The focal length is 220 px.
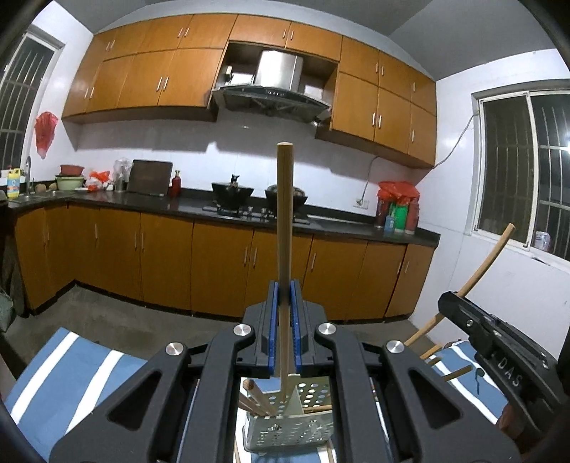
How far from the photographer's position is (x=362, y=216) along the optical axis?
2031mm

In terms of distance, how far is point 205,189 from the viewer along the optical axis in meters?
1.772

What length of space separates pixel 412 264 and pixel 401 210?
533 mm

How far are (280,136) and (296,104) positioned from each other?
0.435 meters

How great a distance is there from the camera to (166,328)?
3.944 feet

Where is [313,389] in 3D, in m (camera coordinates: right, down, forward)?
(0.039, 0.212, 0.236)

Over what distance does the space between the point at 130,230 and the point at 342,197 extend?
1.768 m

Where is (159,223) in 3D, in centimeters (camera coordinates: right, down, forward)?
(-79.0, -4.6, 122.7)

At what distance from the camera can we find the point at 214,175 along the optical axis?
1763 millimetres

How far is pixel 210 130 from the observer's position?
5.512ft

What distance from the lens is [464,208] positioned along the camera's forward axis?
1329 mm

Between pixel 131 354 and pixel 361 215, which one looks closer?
pixel 131 354

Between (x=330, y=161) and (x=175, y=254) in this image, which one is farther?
(x=330, y=161)

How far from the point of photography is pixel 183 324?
130.6 centimetres

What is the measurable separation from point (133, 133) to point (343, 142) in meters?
1.957

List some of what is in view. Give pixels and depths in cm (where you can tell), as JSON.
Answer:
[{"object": "wooden chopstick", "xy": [285, 228]}, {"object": "pale green perforated utensil basket", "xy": [289, 427]}, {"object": "range hood", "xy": [271, 96], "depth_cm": 130.6}]

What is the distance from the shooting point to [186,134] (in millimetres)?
1649
